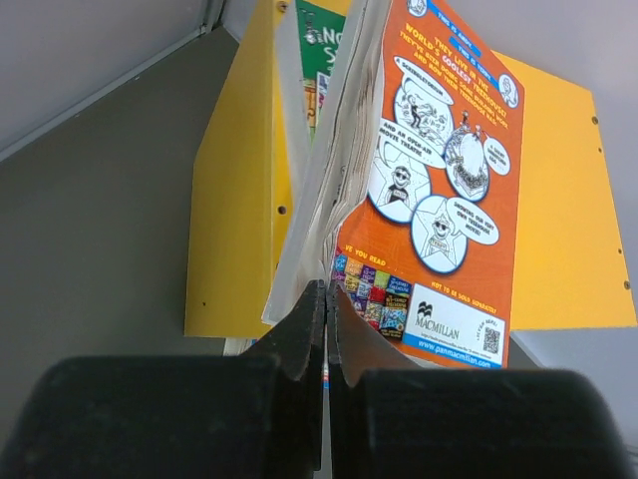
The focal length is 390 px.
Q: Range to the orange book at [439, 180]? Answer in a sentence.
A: The camera is 21.0 cm from the orange book at [439, 180].
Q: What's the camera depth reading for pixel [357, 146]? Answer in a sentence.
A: It's 17.1 cm away.
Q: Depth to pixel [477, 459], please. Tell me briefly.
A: Close to 2.9 cm.
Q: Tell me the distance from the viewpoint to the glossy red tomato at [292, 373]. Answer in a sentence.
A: I can't see the glossy red tomato here.
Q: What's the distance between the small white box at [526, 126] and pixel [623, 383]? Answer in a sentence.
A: I don't see any small white box in this image.
